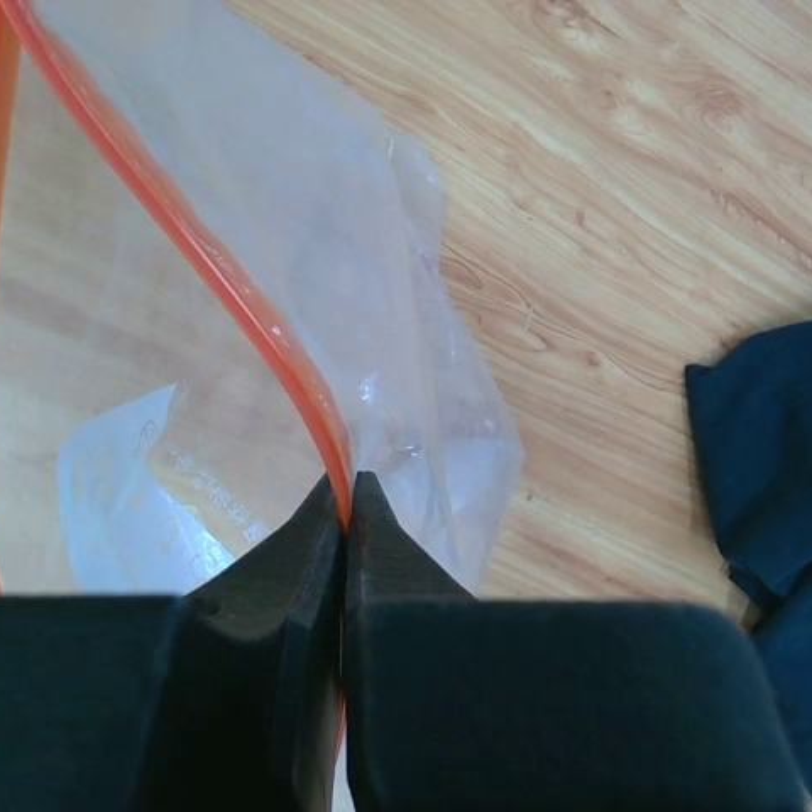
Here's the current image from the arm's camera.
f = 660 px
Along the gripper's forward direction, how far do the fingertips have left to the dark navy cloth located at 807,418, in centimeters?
15.1 cm forward.
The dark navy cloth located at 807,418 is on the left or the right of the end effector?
Easy: right.
